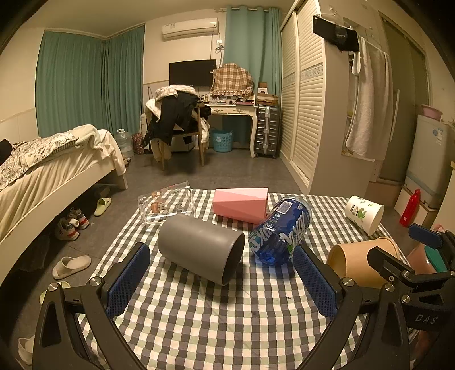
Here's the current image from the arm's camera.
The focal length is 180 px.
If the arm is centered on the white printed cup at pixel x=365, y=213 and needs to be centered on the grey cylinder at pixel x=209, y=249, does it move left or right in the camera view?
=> left
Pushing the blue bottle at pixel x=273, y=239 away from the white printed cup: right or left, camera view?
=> left
